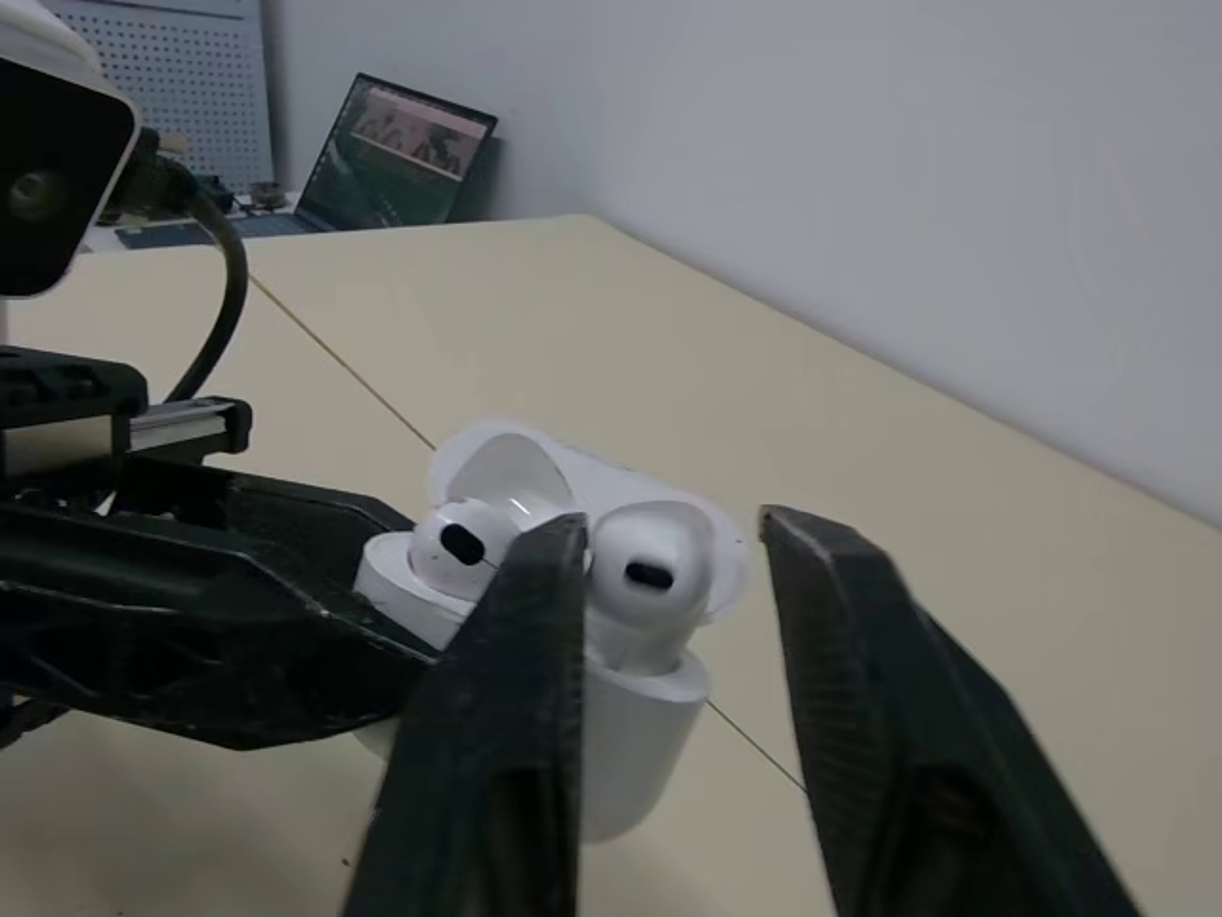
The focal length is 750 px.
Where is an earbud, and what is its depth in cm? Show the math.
Position in the image: (461, 545)
Edges: (434, 587), (483, 502)
Apparent size = sqrt((483 - 434)^2 + (587 - 502)^2) = 98 px
Actual size: about 1.3 cm
Depth = focal length * actual size / apparent size = 750 * 1.3 / 98 = 9.9 cm
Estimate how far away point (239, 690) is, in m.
0.084
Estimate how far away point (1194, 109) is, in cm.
49.5
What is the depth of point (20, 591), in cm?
8.2
